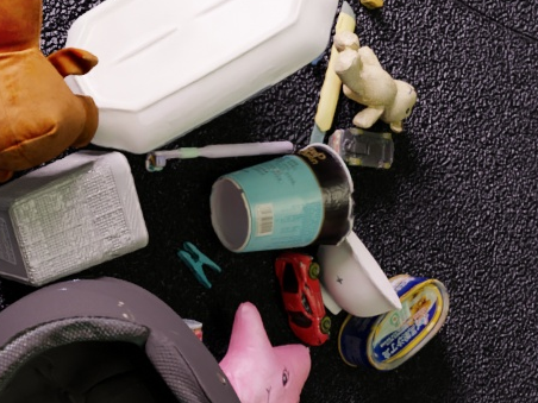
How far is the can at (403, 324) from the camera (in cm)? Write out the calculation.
Edges: (348, 364), (442, 282)
Actual span ≈ 14.4 cm
Span in the image = √((442 − 348)² + (364 − 282)²) = 125 px
Focal length ≈ 1090 px
Depth = focal length × actual span ÷ span in the image = 1090 × 14.4 ÷ 125 = 125.6 cm
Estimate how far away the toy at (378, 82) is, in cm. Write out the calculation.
Edges: (333, 38), (412, 110)
Actual span ≈ 11.8 cm
Span in the image = √((412 − 333)² + (110 − 38)²) = 107 px
Depth = focal length × actual span ÷ span in the image = 1090 × 11.8 ÷ 107 = 120.2 cm
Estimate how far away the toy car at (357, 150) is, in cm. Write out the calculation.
Edges: (328, 143), (394, 151)
Actual span ≈ 7.6 cm
Span in the image = √((394 − 328)² + (151 − 143)²) = 66 px
Depth = focal length × actual span ÷ span in the image = 1090 × 7.6 ÷ 66 = 125.5 cm
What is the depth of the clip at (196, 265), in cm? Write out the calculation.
Edges: (177, 254), (213, 285)
Actual span ≈ 4.7 cm
Span in the image = √((213 − 177)² + (285 − 254)²) = 48 px
Depth = focal length × actual span ÷ span in the image = 1090 × 4.7 ÷ 48 = 106.7 cm
